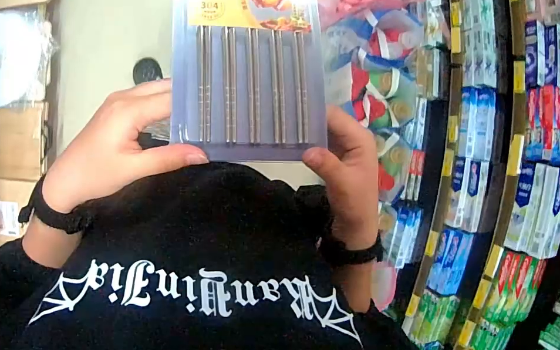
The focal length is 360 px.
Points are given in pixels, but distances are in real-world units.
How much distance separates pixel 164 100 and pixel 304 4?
13.7 centimetres

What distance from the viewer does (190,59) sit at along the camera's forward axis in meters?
0.241

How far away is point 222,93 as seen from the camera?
248 mm

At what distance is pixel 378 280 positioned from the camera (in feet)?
4.494

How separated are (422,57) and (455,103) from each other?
25.9 cm

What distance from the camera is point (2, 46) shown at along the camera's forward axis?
89.8 centimetres

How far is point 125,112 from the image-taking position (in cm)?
22.0

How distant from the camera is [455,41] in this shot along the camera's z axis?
1.108m

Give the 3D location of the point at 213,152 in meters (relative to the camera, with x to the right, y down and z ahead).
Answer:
(-0.046, -0.015, 0.245)

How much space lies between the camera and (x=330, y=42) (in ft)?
4.402

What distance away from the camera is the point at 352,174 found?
0.903 ft

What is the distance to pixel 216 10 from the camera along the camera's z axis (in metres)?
0.244

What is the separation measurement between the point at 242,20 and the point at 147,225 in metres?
0.181

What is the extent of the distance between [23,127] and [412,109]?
1.396 m

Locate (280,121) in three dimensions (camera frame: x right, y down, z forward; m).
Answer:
(0.001, -0.039, 0.260)

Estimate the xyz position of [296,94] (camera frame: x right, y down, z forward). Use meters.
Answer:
(0.013, -0.059, 0.264)
